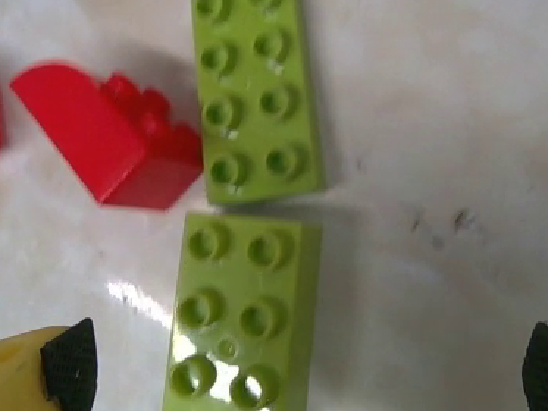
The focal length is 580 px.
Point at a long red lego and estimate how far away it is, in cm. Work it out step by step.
Location: (135, 159)
Edge pixels: (54, 61), (175, 199)
Size in pixels = √((175 − 54)² + (199 − 61)²) = 184 px
Actual size ≈ 5.0 cm
Distance from the camera = focal length × actual size ÷ size in pixels = 580 × 5.0 ÷ 184 = 15.8 cm
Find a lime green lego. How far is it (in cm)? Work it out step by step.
Location: (247, 284)
Edge pixels: (171, 344), (309, 357)
Size in pixels = √((309 − 171)² + (357 − 344)²) = 139 px
Actual size ≈ 3.4 cm
Distance from the camera = focal length × actual size ÷ size in pixels = 580 × 3.4 ÷ 139 = 14.2 cm
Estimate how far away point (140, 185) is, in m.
0.15
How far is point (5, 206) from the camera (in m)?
0.19
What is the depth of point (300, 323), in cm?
14.1
